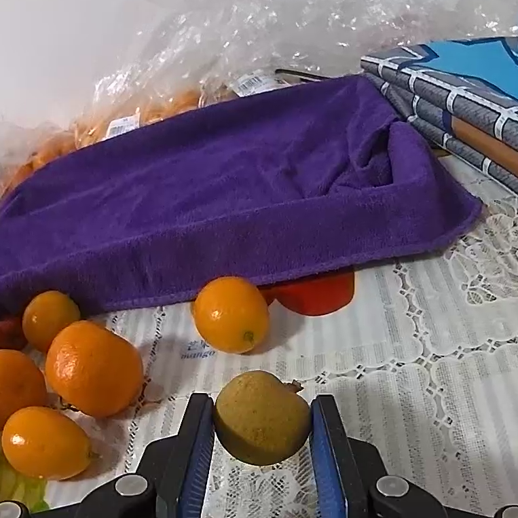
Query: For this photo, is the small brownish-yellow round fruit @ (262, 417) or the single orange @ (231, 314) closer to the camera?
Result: It looks like the small brownish-yellow round fruit is nearer.
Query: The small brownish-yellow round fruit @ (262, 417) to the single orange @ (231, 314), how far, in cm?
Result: Roughly 6.9 cm in a straight line.
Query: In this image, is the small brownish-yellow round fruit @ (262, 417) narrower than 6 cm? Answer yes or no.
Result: Yes.
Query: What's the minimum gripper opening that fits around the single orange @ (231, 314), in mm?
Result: It measures about 31 mm.
